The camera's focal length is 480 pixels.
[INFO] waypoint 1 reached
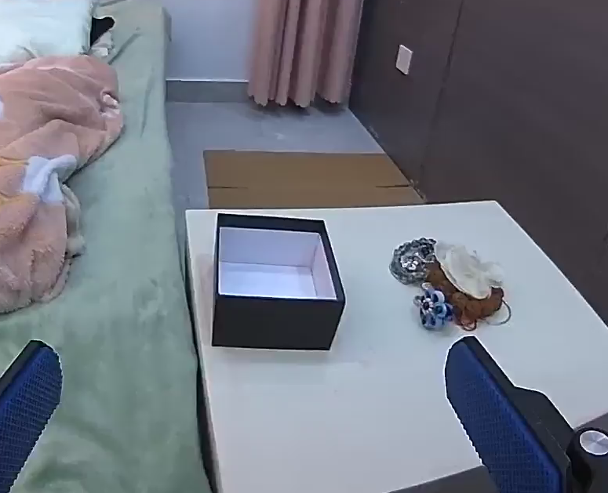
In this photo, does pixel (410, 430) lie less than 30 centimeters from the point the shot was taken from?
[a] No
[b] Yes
[a] No
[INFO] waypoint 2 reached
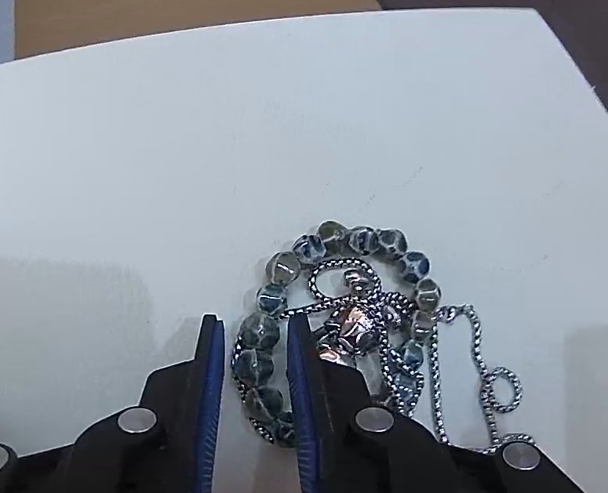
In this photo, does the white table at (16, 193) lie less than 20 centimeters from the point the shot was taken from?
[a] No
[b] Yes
[b] Yes
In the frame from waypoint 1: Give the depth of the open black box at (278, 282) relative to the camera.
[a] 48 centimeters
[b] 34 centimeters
[a] 48 centimeters
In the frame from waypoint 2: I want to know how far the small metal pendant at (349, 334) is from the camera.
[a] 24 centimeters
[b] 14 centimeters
[b] 14 centimeters
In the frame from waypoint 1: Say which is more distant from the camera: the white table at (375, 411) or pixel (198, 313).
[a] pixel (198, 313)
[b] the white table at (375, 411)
[a] pixel (198, 313)
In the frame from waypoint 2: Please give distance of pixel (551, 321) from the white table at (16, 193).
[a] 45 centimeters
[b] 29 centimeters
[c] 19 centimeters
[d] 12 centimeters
[c] 19 centimeters
